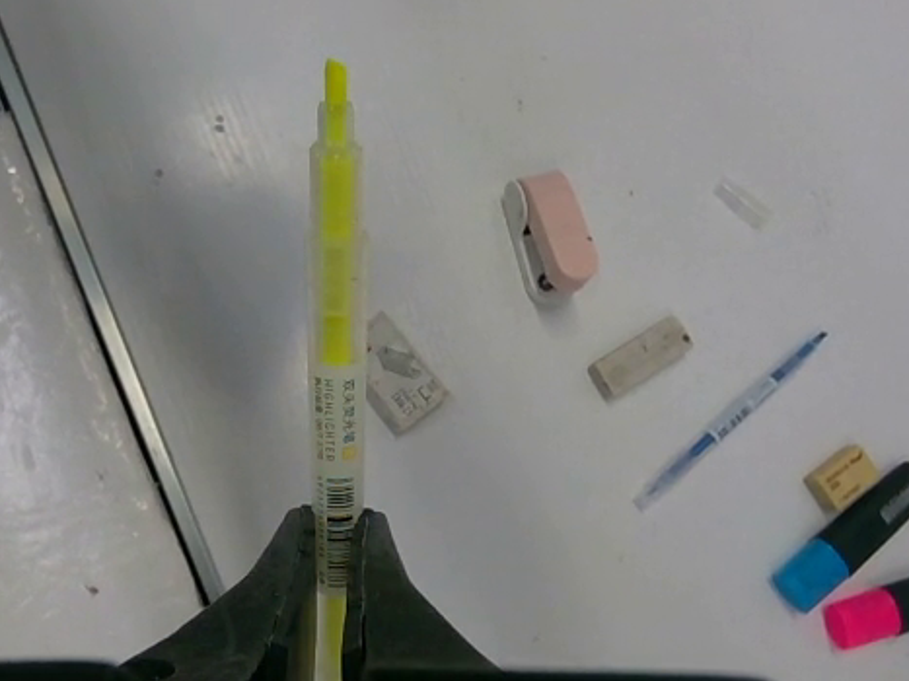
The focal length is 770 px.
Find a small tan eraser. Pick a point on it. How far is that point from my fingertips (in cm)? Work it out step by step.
Where the fingertips would meet: at (337, 528), depth ≈ 14.9 cm
Small tan eraser: at (839, 477), depth ≈ 40.8 cm
Ahead = object depth - fingertip depth = 40.8 - 14.9 = 25.9 cm
Right of the fingertips ≈ 26.0 cm
Down from the fingertips ≈ 0.7 cm
Distance = √(ahead² + right² + down²) = √(25.9² + 26.0² + 0.7²) = 36.7 cm
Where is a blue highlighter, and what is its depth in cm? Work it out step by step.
Location: (853, 537)
Edges: (835, 516), (870, 556)
Span in the image = √((870 - 835)² + (556 - 516)²) = 53 px
Real span ≈ 2.7 cm
Distance from the camera = focal length · real span / span in the image = 770 · 2.7 / 53 = 39.2 cm
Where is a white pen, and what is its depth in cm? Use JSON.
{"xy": [732, 421], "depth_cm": 41.1}
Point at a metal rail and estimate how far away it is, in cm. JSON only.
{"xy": [135, 386], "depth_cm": 37.9}
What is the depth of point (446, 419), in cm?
39.4
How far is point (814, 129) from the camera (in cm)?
43.2
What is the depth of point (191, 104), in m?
0.388
